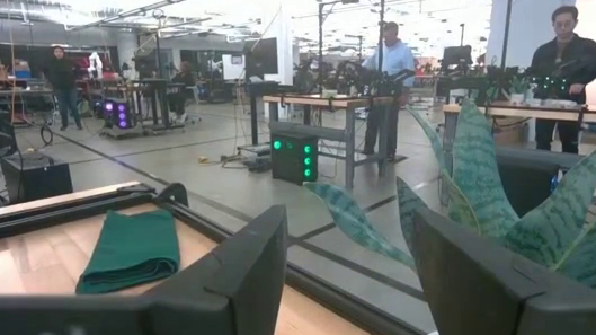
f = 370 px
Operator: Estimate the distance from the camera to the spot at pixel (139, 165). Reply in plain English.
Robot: Roughly 4.03 metres from the viewpoint.
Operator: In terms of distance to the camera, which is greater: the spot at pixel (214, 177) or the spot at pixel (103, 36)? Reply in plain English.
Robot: the spot at pixel (103, 36)
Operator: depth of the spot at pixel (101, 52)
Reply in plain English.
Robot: The spot at pixel (101, 52) sits about 4.93 metres away.
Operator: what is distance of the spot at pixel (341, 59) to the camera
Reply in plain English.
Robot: The depth is 3.75 metres.
